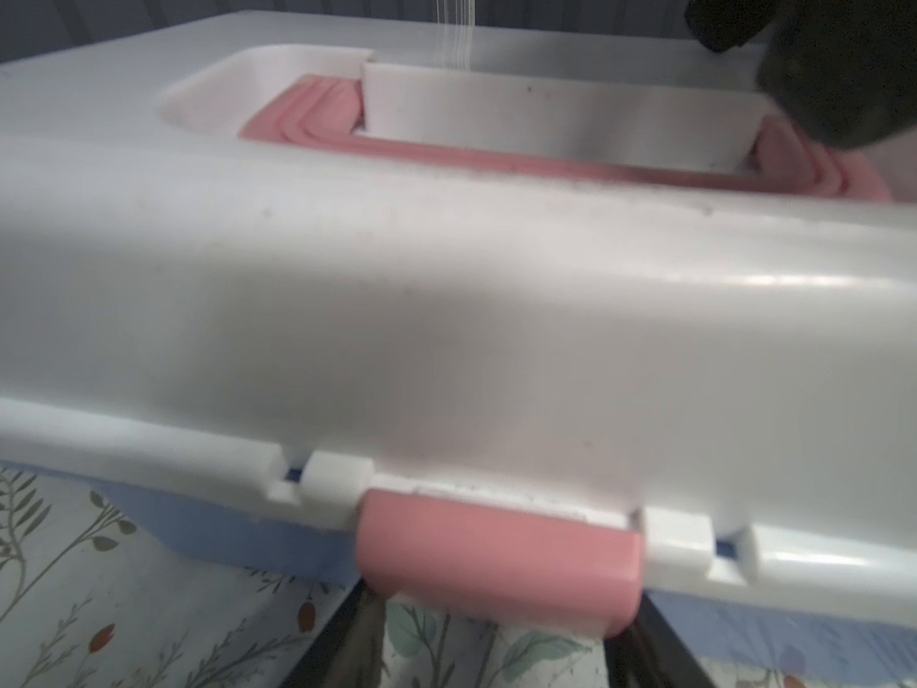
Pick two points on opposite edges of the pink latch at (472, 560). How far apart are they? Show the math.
Actual size ≈ 4.5 cm
Edge pixels: (357, 541), (641, 588)
Size in pixels = √((641 - 357)² + (588 - 541)²) = 288 px
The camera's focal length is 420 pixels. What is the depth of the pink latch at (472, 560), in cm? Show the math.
Depth = focal length × actual size / size in pixels = 420 × 4.5 / 288 = 6.6 cm
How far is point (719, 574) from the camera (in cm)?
6.8
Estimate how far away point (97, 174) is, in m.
0.062
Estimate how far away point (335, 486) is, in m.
0.070
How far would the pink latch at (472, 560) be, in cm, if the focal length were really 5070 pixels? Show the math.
Depth = focal length × actual size / size in pixels = 5070 × 4.5 / 288 = 79.2 cm
